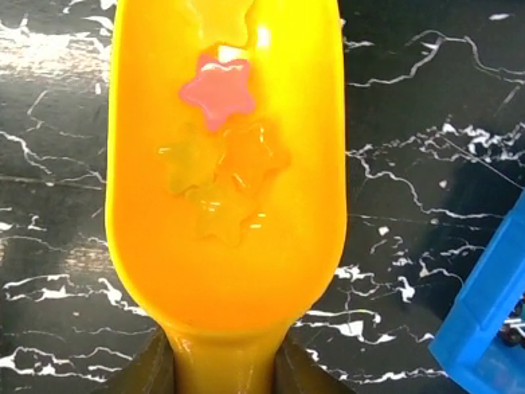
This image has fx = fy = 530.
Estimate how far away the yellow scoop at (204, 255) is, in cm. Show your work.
Real size ≈ 5.1 cm
Edge pixels: (112, 255), (339, 255)
Apparent size = 339 − 112 = 227 px
Depth = focal length × real size / apparent size = 530 × 5.1 / 227 = 11.9 cm
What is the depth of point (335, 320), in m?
0.389
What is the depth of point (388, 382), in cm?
42.1
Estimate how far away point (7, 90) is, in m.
0.295
